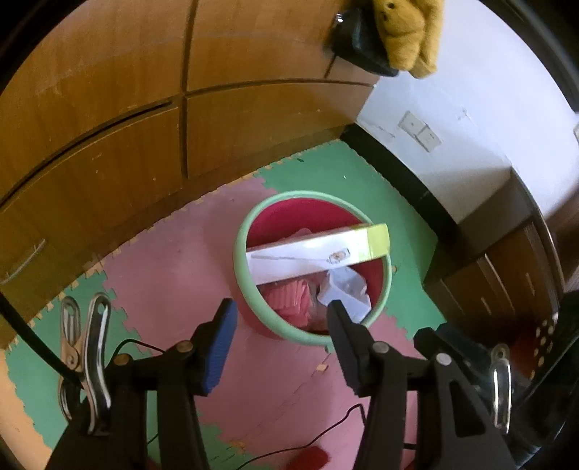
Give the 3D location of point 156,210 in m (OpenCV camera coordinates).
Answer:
(-0.311, -0.089, 0.489)

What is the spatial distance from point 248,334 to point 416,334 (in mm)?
404

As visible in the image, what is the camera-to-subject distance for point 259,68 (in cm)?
32.4

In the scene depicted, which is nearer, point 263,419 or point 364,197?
point 263,419

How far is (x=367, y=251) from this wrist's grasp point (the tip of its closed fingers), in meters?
0.24

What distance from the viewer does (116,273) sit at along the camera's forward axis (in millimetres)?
438

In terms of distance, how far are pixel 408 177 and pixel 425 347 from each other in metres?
0.95

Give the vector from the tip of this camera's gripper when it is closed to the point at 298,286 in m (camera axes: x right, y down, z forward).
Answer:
(0.025, 0.022, 0.182)

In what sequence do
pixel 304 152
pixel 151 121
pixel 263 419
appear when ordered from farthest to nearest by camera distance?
1. pixel 304 152
2. pixel 263 419
3. pixel 151 121

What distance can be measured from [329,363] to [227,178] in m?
0.58

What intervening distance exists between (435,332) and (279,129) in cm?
59.2

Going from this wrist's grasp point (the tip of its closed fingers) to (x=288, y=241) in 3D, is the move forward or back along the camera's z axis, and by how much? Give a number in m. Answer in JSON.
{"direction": "forward", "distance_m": 0.203}

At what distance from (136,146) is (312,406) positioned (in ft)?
2.11

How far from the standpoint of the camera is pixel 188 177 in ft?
1.48

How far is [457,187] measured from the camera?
690 mm

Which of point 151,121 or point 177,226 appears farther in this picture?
point 177,226

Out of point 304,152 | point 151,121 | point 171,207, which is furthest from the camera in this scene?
point 304,152

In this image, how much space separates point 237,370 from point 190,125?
50.5cm

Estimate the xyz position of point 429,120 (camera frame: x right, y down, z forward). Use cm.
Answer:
(59.2, -50.3, 63.1)

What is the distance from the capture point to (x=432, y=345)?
11.4 cm

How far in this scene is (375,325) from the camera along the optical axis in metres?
0.57

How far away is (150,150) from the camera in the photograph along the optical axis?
12.21 inches

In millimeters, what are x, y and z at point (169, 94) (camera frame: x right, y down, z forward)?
(-171, -234, 251)

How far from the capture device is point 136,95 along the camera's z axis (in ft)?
0.69

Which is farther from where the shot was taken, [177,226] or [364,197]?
[364,197]

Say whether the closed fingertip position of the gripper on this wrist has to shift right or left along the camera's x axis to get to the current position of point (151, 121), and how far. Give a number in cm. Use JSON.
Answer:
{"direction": "left", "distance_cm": 20.3}

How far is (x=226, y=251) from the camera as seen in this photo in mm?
552
